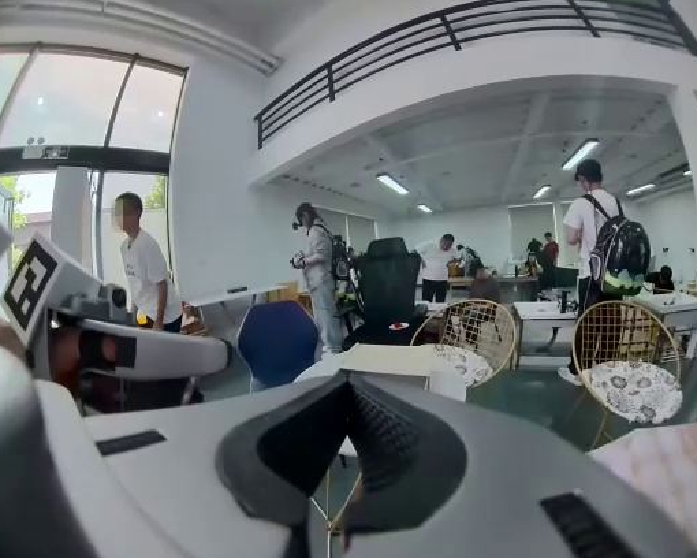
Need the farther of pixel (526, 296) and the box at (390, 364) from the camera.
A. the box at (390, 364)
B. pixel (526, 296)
B. pixel (526, 296)

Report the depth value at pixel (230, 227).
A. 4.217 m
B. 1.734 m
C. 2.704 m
C. 2.704 m

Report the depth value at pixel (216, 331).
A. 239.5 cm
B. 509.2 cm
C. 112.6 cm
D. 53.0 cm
A. 239.5 cm

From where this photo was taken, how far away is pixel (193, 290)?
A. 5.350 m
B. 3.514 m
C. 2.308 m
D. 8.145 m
C. 2.308 m

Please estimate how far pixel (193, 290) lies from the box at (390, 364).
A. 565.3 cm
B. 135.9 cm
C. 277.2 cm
C. 277.2 cm

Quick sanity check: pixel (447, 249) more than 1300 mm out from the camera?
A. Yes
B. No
A. Yes

